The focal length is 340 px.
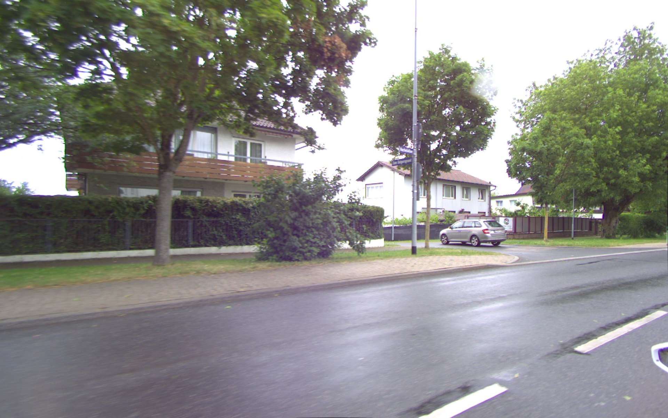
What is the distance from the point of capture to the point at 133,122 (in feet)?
26.3

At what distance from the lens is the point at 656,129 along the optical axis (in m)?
22.0

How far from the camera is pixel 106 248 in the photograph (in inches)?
430

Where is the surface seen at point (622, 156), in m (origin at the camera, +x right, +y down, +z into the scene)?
(18.59, -3.44, 22.28)

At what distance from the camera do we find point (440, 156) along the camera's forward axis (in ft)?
44.6

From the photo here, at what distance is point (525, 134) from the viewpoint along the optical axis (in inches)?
799

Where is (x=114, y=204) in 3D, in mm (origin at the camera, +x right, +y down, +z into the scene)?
(-7233, -228, 11149)

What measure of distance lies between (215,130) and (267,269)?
12.6m

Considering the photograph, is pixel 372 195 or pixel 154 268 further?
pixel 372 195

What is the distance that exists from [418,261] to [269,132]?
509 inches

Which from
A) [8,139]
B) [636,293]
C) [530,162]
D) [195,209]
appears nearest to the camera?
[636,293]

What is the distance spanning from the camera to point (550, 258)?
10731 millimetres

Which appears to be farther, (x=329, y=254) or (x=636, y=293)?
(x=329, y=254)

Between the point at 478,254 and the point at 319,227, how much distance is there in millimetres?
5078

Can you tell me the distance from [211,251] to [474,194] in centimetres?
3834

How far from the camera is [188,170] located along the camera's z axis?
1545 cm

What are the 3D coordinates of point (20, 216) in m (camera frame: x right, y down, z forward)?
(-9.06, 0.12, 9.80)

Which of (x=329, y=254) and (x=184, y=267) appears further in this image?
(x=329, y=254)

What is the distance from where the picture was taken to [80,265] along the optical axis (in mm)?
7967

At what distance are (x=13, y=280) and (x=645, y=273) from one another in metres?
13.4

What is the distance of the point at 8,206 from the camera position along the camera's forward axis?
9677 mm

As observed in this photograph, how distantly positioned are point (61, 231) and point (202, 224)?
4.15m

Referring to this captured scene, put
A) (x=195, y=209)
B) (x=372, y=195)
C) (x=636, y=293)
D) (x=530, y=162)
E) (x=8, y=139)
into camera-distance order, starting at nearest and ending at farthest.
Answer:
(x=636, y=293), (x=8, y=139), (x=195, y=209), (x=530, y=162), (x=372, y=195)
